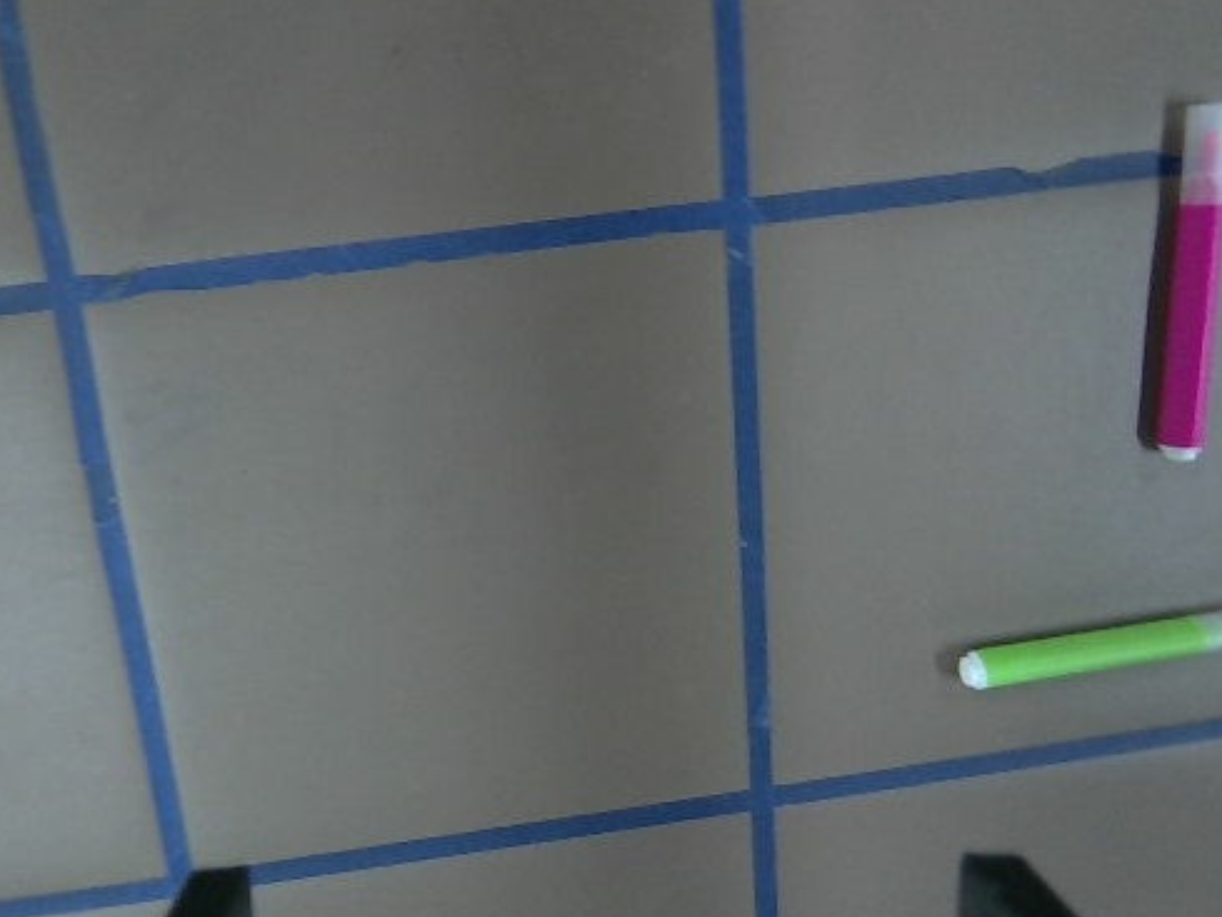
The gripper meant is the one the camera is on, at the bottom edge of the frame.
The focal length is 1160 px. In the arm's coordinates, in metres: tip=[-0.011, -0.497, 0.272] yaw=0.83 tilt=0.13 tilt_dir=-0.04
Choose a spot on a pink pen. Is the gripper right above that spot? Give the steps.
Pink pen: at (1210, 121)
Going straight down, the gripper lands at: (483, 471)
Offset right in the image ≈ 0.263 m
Offset up in the image ≈ 0.120 m
Image right, in the arm's axes = (cos(yaw), sin(yaw)) = (cos(0.83), sin(0.83)) = (0.675, 0.738)
Image up, in the arm's axes = (-sin(yaw), cos(yaw)) = (-0.738, 0.675)
Move = offset right × image right + offset up × image up = 0.263 × (0.675, 0.738) + 0.120 × (-0.738, 0.675) = (0.089, 0.275) m
New position = tip + move = (-0.011, -0.497) + (0.089, 0.275) = (0.078, -0.222) m
Distance to move = √(0.089² + 0.275²) = 0.289 m
Lined up (within 0.02 m)? 0.289 ≥ 0.02, so no
